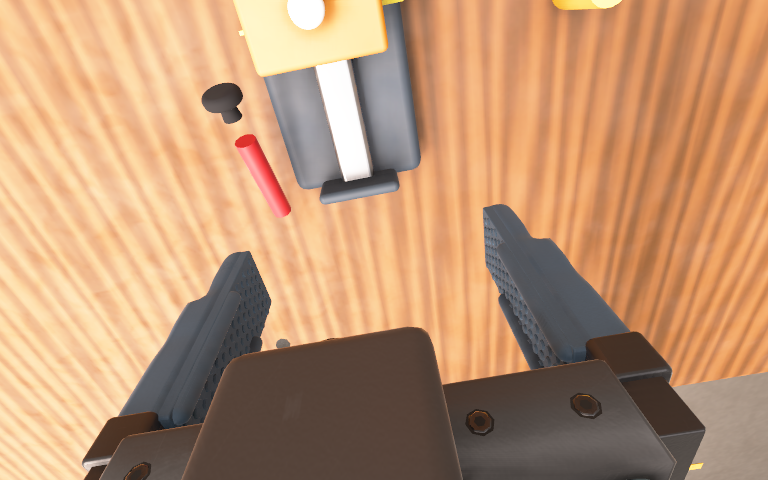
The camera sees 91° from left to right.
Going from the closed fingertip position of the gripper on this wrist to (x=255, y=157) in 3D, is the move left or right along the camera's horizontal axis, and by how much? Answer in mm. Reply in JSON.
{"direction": "left", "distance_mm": 89}

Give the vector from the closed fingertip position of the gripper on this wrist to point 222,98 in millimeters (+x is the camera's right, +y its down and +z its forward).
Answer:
(-96, -96, 77)

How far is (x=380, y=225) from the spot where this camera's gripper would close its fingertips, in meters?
0.253

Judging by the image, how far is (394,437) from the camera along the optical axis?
0.135 feet

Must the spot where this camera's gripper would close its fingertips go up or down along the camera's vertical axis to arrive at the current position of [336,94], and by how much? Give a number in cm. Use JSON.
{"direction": "up", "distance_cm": 12.2}

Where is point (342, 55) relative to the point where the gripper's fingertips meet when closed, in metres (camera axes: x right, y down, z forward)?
(-0.020, -0.120, 0.071)

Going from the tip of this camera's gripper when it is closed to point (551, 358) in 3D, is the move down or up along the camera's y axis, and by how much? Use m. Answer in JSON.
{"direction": "down", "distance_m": 0.025}

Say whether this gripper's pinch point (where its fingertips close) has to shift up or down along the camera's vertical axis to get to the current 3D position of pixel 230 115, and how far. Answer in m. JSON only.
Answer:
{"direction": "up", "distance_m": 0.090}

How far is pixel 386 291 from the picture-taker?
0.457 metres

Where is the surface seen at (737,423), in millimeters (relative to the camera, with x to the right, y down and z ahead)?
(2241, 1163, 2377)

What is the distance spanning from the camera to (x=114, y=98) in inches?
13.03

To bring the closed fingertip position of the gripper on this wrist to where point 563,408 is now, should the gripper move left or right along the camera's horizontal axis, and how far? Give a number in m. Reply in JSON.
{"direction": "right", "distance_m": 0.036}

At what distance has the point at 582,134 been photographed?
0.370 meters

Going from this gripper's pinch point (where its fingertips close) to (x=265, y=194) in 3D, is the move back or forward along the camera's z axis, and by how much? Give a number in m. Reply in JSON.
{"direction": "forward", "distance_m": 0.145}

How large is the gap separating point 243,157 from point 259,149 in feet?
0.042

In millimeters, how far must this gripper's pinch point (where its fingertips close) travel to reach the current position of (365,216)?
248

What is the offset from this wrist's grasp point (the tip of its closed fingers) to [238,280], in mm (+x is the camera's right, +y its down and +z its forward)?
(-48, 8, -20)

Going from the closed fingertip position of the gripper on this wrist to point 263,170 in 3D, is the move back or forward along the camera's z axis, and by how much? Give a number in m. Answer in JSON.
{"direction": "forward", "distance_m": 0.127}

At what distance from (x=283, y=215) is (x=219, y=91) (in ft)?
0.370
